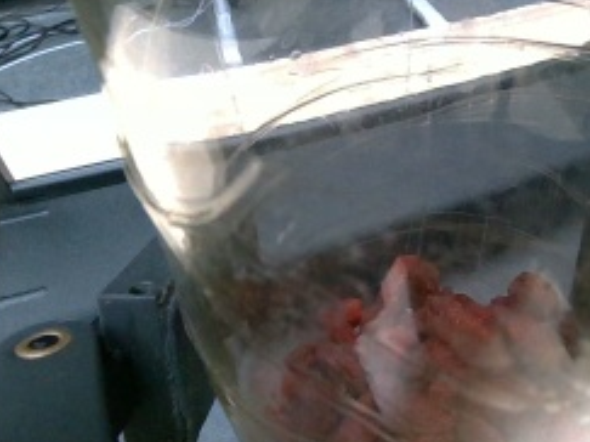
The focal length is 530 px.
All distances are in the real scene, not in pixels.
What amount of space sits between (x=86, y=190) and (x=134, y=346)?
16.0cm

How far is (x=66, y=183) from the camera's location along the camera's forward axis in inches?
8.65

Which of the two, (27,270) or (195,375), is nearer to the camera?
(195,375)

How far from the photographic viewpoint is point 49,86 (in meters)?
1.71

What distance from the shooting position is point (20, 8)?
2080 millimetres

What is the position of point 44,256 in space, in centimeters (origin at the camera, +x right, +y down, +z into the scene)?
(-8.6, 1.2, 19.7)

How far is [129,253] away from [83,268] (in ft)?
0.05

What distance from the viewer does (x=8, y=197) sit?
0.720 feet

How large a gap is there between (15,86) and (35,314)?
1.79 m

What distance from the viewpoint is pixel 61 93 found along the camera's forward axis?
1671mm

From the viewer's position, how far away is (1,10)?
6.858ft

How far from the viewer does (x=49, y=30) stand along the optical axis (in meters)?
2.03

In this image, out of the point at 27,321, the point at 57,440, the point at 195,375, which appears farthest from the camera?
the point at 27,321

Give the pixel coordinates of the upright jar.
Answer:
[440, 280]

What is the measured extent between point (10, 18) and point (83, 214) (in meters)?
2.27

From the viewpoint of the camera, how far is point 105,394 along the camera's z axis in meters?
0.06

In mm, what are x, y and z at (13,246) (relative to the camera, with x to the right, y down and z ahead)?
(-99, 9, 203)

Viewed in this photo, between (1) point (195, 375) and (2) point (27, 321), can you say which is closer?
(1) point (195, 375)
